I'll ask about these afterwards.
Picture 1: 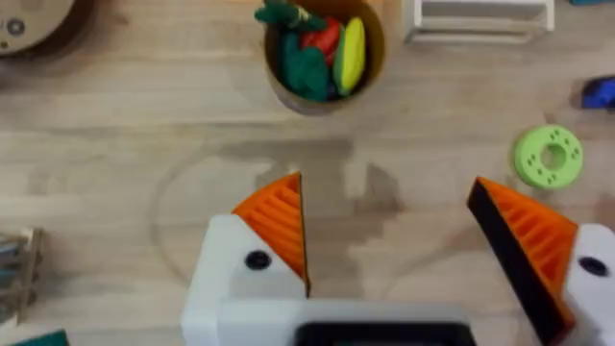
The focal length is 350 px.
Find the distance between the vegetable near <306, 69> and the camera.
394 millimeters
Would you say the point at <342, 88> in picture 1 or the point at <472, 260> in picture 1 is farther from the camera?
the point at <472, 260> in picture 1
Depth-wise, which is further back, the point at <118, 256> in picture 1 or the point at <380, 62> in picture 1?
the point at <118, 256> in picture 1
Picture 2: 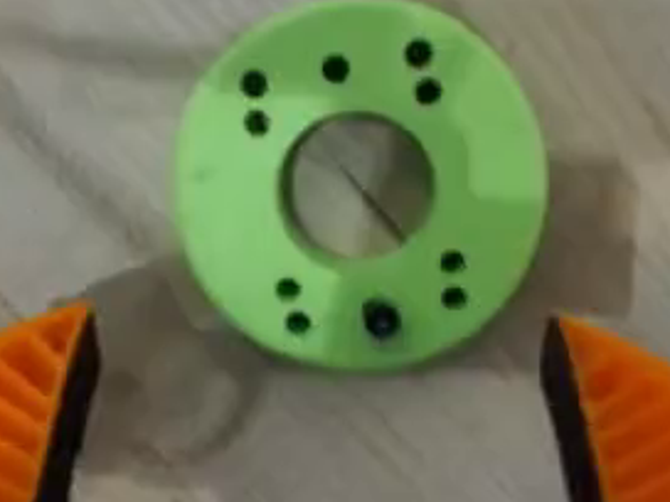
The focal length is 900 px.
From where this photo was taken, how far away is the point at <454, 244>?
216 millimeters
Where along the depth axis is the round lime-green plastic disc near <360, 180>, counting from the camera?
234 millimeters
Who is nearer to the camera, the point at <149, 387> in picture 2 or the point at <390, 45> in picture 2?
the point at <390, 45> in picture 2
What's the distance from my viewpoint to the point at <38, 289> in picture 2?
240 millimeters
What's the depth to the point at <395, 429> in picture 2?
245 millimeters
